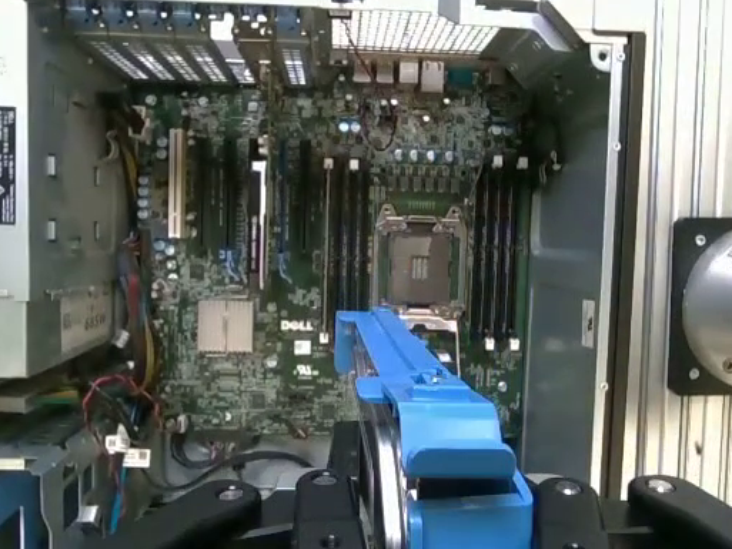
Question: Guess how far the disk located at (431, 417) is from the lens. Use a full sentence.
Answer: Looking through the camera, the disk located at (431, 417) is about 114 millimetres away.

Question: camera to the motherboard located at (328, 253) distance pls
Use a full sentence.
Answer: The range from the camera to the motherboard located at (328, 253) is 456 millimetres.

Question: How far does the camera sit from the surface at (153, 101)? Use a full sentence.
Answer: By my estimate, the surface at (153, 101) is 441 millimetres from the camera.

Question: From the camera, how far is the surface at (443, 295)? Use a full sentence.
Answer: Along the camera's viewing axis, the surface at (443, 295) is 464 millimetres out.

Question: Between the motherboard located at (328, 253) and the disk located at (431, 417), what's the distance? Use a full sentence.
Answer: The motherboard located at (328, 253) and the disk located at (431, 417) are 348 millimetres apart.

